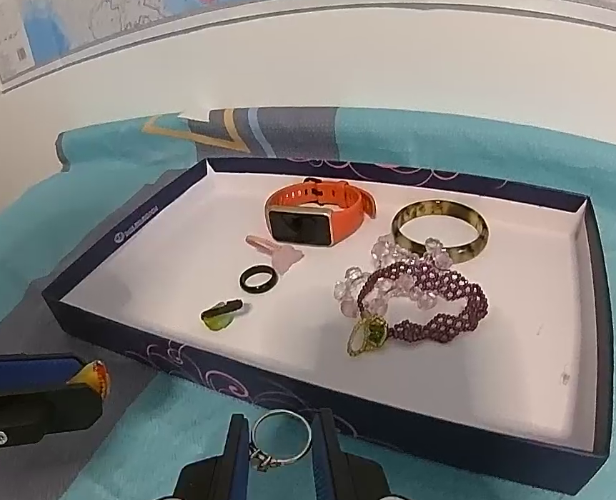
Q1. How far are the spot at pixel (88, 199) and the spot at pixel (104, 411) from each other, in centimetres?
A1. 30.1 centimetres

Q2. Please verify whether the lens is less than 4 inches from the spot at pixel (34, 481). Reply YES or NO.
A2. NO

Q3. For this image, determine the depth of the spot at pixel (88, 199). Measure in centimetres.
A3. 42.5 centimetres

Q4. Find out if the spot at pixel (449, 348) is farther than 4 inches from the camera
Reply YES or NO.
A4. YES

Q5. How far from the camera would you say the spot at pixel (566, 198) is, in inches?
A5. 9.7 inches

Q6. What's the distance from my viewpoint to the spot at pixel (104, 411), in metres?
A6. 0.192 metres

